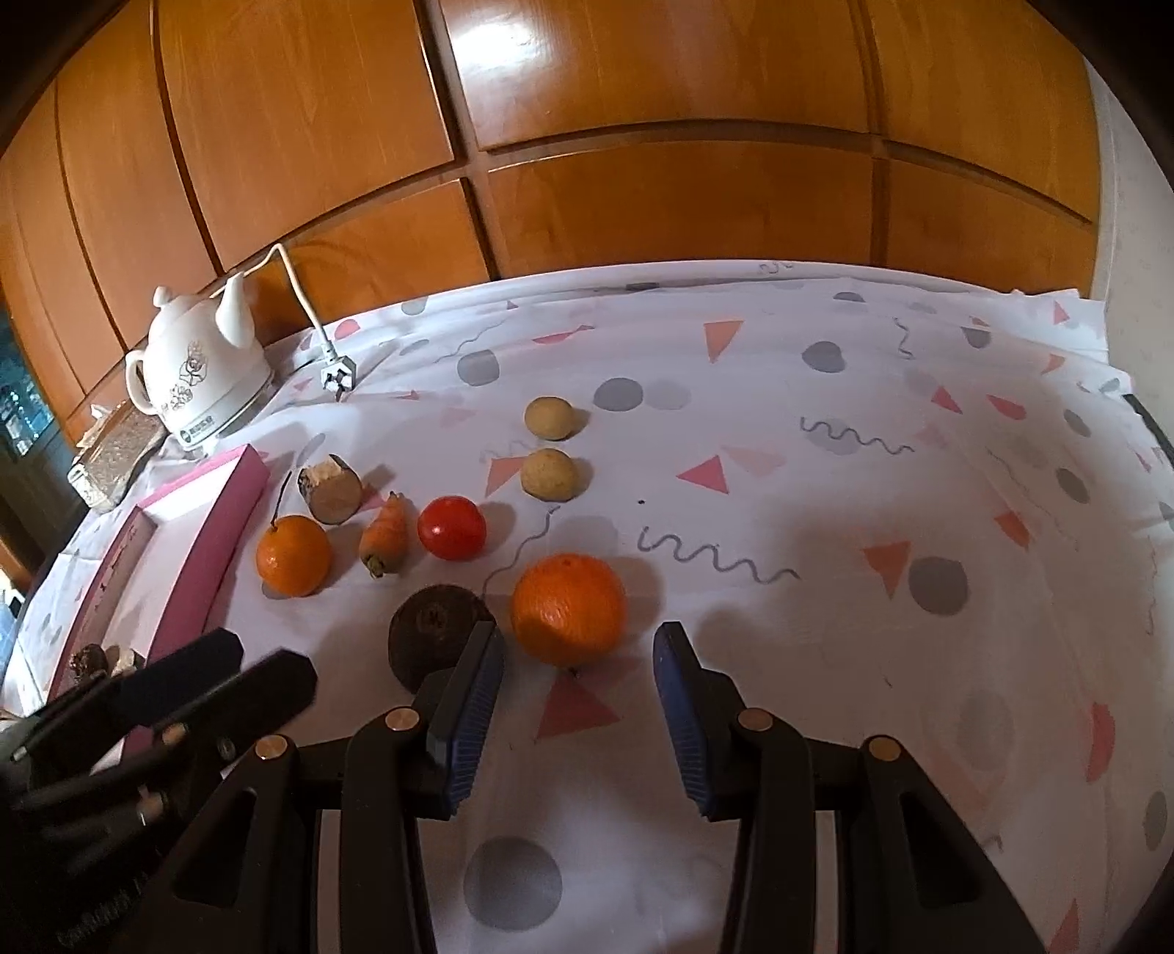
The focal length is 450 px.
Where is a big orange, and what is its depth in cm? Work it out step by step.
Pixel: (569, 607)
Edges: (512, 629), (625, 591)
Span in the image = √((625 − 512)² + (629 − 591)²) = 119 px
Actual span ≈ 3.9 cm
Distance from the camera = focal length × actual span / span in the image = 450 × 3.9 / 119 = 14.7 cm
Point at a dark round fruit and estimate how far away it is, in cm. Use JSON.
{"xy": [439, 635], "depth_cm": 14.6}
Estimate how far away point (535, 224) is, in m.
0.365
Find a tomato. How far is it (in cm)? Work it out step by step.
Pixel: (452, 527)
Edges: (451, 495), (451, 561)
Span in the image = 561 − 495 = 66 px
Actual span ≈ 2.9 cm
Distance from the camera = focal length × actual span / span in the image = 450 × 2.9 / 66 = 19.8 cm
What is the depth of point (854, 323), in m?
0.245
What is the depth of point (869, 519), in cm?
17.3
